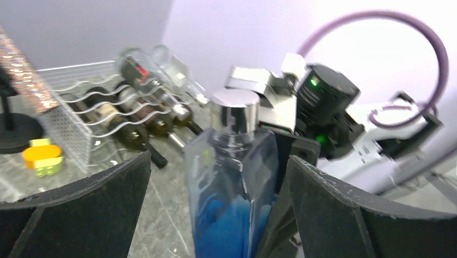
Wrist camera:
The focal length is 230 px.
What's the z-distance of the silver cap seen at 235,103 from the camera (cm)? Digits only.
15.4
Looking at this frame, how far are the fingertips from the wine rack seen at 88,144 (cm)? Digits only.
42.0
Given the gripper's current pointing direction, how far ahead of the fingertips is the blue bottle seen at 230,155 (cm)? Digits only.
0.5
Could you tell me how far to the left or right the silver cap seen at 235,103 is from the fingers (cm)?
1.1 to the right
From the jaws, how far left or right is the blue bottle seen at 230,155 (cm)?
0.8 to the right
